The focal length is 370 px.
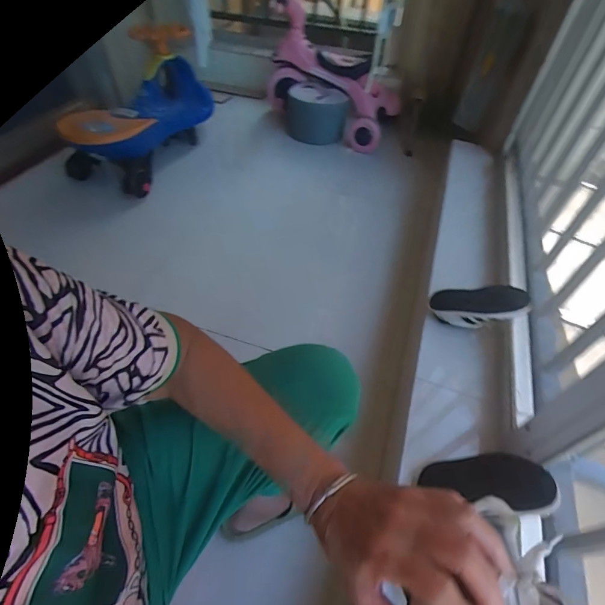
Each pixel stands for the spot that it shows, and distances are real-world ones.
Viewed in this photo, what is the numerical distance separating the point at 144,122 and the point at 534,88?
136.6cm

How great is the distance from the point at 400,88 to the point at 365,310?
1.19 metres

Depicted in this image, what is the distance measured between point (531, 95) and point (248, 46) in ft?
5.75

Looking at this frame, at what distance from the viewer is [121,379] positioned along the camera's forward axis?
31.2cm

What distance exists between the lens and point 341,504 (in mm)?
286

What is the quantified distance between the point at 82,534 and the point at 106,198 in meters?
1.62

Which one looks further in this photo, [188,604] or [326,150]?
[326,150]

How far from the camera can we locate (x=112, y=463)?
305 millimetres

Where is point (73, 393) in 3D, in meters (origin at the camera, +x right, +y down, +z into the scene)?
(-0.159, 0.063, 0.256)

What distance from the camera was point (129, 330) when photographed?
30.8 cm

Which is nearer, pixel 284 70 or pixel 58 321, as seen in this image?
pixel 58 321

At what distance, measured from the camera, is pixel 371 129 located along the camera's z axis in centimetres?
163.6

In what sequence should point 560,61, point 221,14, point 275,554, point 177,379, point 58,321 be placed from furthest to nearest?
1. point 221,14
2. point 560,61
3. point 275,554
4. point 177,379
5. point 58,321

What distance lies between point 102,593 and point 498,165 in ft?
5.01

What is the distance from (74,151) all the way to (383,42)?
1315 mm

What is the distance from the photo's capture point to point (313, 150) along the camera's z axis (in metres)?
1.80

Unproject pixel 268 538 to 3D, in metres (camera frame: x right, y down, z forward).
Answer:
(-0.064, 0.447, 0.696)

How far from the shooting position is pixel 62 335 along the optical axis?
0.25 m

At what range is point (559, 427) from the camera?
0.50 meters

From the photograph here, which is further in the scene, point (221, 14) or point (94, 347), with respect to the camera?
point (221, 14)

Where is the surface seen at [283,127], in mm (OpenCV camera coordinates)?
(-96, -886, 1865)

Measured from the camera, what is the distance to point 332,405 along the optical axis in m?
0.43

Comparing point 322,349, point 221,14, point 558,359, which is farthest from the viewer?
point 221,14
